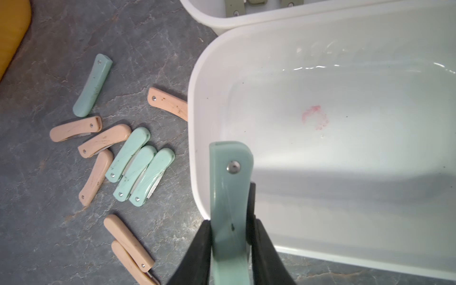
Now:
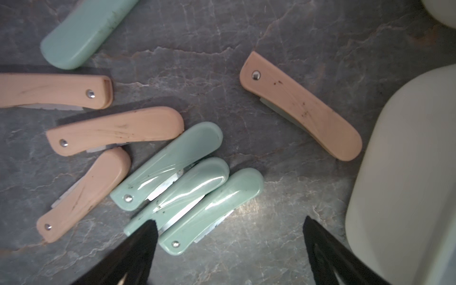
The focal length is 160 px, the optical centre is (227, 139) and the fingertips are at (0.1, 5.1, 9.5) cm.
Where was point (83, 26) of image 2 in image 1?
[86, 96]
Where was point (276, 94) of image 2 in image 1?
[164, 105]
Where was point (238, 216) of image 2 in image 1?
[168, 179]
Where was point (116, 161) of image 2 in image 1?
[105, 156]
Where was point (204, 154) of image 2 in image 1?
[141, 144]
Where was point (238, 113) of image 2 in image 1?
[155, 119]
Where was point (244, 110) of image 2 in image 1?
[157, 117]
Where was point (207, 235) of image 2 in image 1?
[154, 194]
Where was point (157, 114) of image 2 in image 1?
[116, 128]
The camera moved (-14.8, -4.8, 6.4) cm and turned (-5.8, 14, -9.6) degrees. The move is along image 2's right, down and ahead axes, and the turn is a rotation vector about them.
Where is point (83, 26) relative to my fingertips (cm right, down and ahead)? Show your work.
Same point in image 1: (86, 96)
Lens distortion: small
Without the rotation = (86, 96) rotated by (5.8, -14, 9.6) degrees = (0, 25)
Parallax in x = 0 - 83 = -83 px
Pixels from centre = 0 - 227 = -227 px
Depth = (focal length · move right - pixels from centre · move ahead) / parallax = (160 · (-14.8) - (-227) · 6.4) / (-83) = (-2368 - (-1452.8)) / (-83) = -915.2 / (-83) = 11.0 cm
Right of the camera ≈ -10.0 cm
Down from the camera ≈ -7.3 cm
From the fingertips = (right, down, depth) - fingertips = (-10.0, -7.3, 11.0) - (0.1, 5.1, 9.5) = (-10.1, -12.4, 1.5) cm
If I closed now, would that point be between the fingertips? no
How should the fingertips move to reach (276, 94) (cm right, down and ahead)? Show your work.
Same point in image 1: (164, 105)
Lens distortion: small
Without the rotation = (164, 105) rotated by (5.8, -14, 9.6) degrees = (120, 66)
Parallax in x = 120 - 276 = -156 px
Pixels from centre = 120 - 227 = -107 px
Depth = (focal length · move right - pixels from centre · move ahead) / parallax = (160 · (-14.8) - (-107) · 6.4) / (-156) = (-2368 - (-684.8)) / (-156) = -1683.2 / (-156) = 10.8 cm
Right of the camera ≈ 3.3 cm
Down from the camera ≈ -2.8 cm
From the fingertips = (right, down, depth) - fingertips = (3.3, -2.8, 10.8) - (0.1, 5.1, 9.5) = (3.2, -7.9, 1.3) cm
If I closed now, would that point be between the fingertips? no
